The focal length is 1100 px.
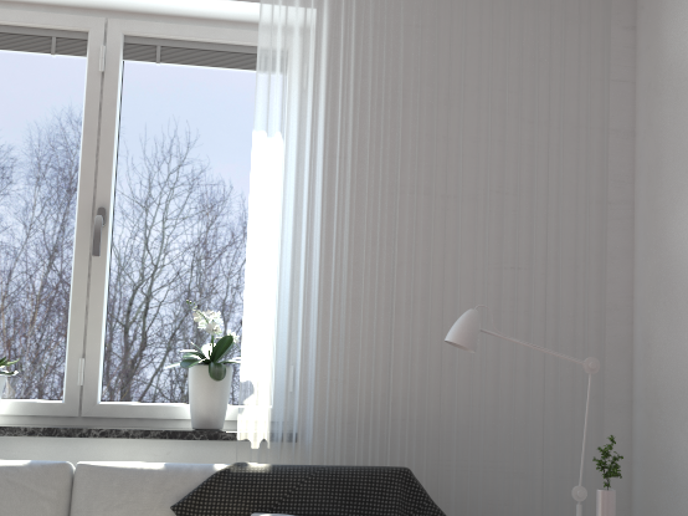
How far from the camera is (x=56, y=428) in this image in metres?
3.72

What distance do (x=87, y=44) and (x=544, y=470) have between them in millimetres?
2261

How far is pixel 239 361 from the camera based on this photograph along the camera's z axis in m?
3.86

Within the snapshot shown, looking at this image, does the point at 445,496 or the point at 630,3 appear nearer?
the point at 445,496

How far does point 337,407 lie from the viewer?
3.75 m

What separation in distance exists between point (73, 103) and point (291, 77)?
85 centimetres

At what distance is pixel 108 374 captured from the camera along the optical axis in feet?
13.3

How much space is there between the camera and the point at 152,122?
417cm

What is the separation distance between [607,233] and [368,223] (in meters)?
0.90

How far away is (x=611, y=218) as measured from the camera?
401 cm

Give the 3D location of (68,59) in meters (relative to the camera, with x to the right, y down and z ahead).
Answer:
(-1.00, -0.73, 4.17)

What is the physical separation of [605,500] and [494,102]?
162 cm

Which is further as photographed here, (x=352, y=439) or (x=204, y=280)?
(x=204, y=280)

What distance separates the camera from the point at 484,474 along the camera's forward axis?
3793 mm

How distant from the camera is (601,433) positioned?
3.85 metres

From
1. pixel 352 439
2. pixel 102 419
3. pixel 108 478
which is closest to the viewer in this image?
pixel 108 478

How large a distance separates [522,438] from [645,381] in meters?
0.48

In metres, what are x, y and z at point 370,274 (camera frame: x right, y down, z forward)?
(0.09, 0.06, 3.82)

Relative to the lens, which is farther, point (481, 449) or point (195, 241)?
point (195, 241)

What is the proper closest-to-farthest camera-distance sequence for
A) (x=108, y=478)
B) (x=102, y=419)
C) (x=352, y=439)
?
(x=108, y=478) < (x=352, y=439) < (x=102, y=419)

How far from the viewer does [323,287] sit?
3809 mm

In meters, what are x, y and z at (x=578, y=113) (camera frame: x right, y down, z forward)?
(0.85, -0.52, 3.95)

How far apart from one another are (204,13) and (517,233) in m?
1.41
